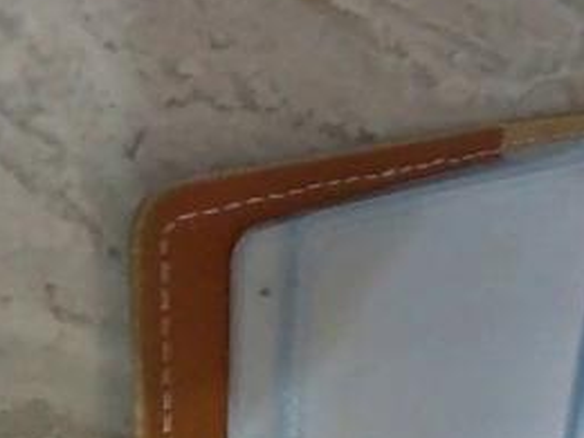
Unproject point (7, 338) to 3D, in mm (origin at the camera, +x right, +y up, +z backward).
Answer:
(-29, -12, -88)

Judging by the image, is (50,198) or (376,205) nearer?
(50,198)

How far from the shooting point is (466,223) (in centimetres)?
11.8

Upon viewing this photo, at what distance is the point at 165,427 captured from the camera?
0.097 m

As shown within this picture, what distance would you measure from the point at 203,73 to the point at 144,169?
0.039 feet

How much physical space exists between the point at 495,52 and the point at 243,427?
0.059 meters

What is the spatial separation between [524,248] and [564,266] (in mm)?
11

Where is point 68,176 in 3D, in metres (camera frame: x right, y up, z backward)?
(-0.022, 0.004, -0.088)

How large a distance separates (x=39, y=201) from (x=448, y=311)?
0.059 m

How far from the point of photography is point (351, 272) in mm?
108

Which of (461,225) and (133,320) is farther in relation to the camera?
(461,225)

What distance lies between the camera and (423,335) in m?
0.119

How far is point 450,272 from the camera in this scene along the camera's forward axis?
11.9 centimetres

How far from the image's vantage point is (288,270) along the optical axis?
10.2cm

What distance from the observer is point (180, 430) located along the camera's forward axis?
9.9 cm

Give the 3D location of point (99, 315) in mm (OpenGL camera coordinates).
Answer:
(-21, -11, -94)

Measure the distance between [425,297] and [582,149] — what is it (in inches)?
1.35

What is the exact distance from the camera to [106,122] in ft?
0.292

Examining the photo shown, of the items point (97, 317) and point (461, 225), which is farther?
point (461, 225)

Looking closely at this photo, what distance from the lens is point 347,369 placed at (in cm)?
11.2
